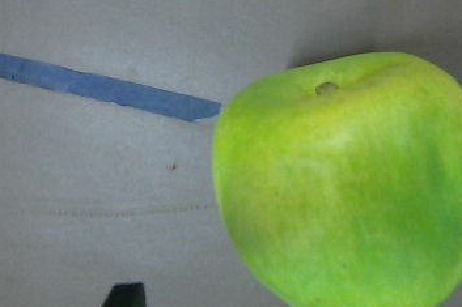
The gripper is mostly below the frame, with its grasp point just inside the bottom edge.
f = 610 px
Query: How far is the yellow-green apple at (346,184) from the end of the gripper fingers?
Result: ~30 mm
